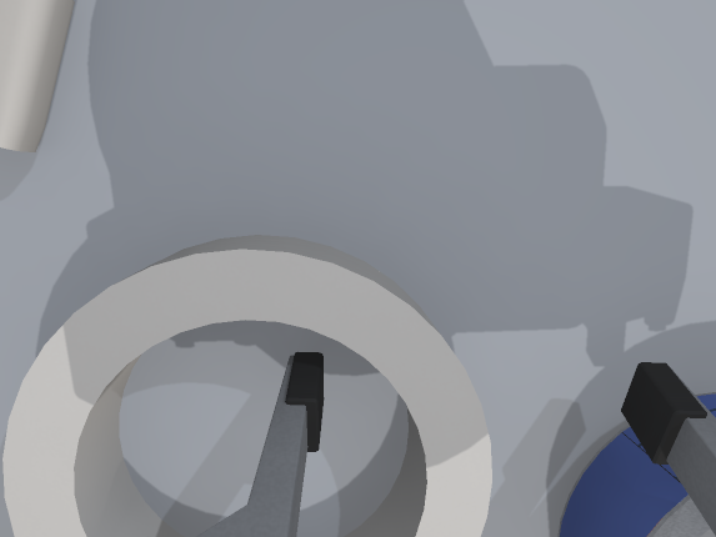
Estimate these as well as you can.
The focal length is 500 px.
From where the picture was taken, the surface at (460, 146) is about 12.1 centimeters away.
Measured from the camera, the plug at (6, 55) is 9.8 centimeters away.
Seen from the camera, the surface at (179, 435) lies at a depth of 13.0 centimeters.
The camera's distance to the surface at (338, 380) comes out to 13.0 centimeters.
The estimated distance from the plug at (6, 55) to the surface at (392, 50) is 8.1 centimeters.
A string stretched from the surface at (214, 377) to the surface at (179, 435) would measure 1.9 centimeters.
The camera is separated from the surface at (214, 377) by 12.8 centimeters.
